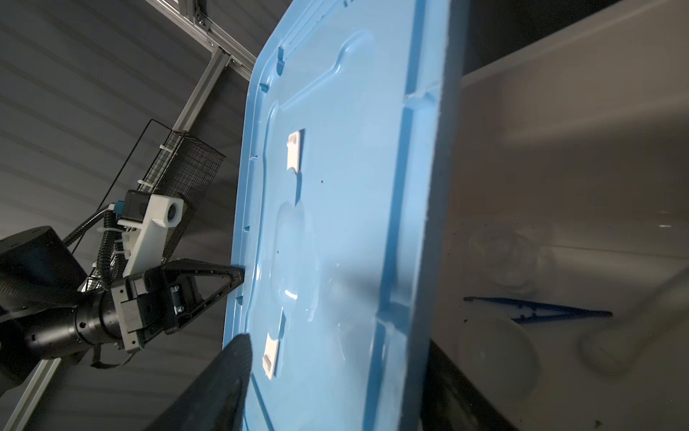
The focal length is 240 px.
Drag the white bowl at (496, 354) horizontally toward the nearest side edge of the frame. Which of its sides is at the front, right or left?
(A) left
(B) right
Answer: (B) right
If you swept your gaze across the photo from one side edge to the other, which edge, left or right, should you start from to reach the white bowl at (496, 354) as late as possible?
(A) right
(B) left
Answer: (B) left
